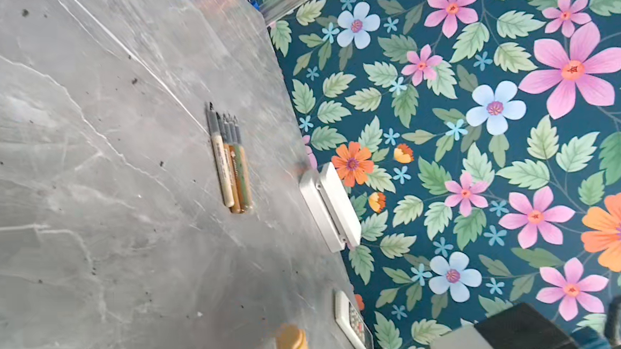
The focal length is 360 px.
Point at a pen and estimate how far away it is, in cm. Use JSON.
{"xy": [211, 114], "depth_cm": 43.4}
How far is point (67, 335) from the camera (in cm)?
21.3
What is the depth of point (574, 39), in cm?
58.8
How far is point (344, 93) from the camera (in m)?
0.766
